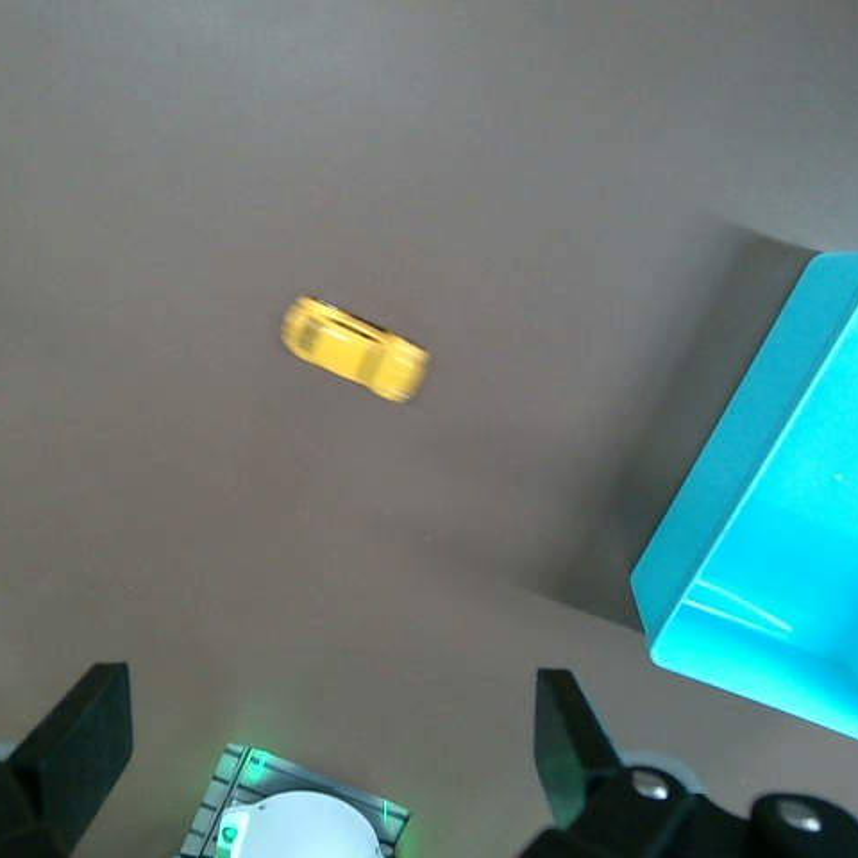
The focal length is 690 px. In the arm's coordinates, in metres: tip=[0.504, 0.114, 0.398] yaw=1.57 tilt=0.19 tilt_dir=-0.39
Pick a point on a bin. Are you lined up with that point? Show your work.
Bin: at (721, 483)
Where the gripper would land: (402, 361)
Error right in the image ≈ 0.237 m
Error up in the image ≈ -0.080 m
Image right, in the arm's axes = (cos(yaw), sin(yaw)) = (cos(1.57), sin(1.57)) = (0.001, 1.000)
Image up, in the arm's axes = (-sin(yaw), cos(yaw)) = (-1.000, 0.001)
Move = error right × image right + error up × image up = 0.237 × (0.001, 1.000) + (-0.080) × (-1.000, 0.001) = (0.080, 0.237) m
Goal = tip + move = (0.504, 0.114) + (0.080, 0.237) = (0.584, 0.351) m
Length of the move = √(0.080² + 0.237²) = 0.250 m
Lined up (within 0.02 m)? 0.250 ≥ 0.02, so no
